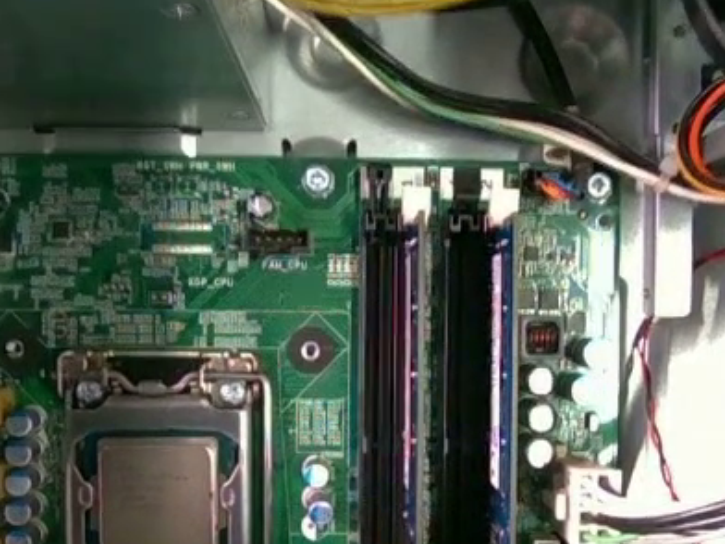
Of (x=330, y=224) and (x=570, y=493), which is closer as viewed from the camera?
(x=570, y=493)

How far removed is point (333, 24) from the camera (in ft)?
0.596

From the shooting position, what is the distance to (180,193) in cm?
19.1

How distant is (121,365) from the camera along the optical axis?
18.5 cm

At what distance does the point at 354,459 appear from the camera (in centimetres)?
18.6

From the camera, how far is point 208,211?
7.51 inches

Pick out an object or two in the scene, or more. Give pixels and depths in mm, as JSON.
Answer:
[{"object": "green motherboard", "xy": [161, 261], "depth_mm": 189}, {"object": "grey power supply", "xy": [13, 2], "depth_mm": 124}, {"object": "processor socket", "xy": [156, 504], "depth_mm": 179}, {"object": "thin dark blue-green ram", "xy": [496, 428], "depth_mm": 169}]

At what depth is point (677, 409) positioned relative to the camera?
20.2 cm

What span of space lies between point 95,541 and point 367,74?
0.134 m

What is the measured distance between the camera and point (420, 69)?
0.204 meters

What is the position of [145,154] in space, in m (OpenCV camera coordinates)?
(-0.055, -0.030, 0.192)

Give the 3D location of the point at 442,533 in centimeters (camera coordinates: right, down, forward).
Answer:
(2.1, 6.7, 18.2)

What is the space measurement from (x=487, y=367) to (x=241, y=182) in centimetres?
7.8

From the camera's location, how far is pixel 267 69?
0.196 meters

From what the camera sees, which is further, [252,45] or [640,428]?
[640,428]

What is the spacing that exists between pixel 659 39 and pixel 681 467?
11.8cm

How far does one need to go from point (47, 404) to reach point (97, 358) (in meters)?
0.018
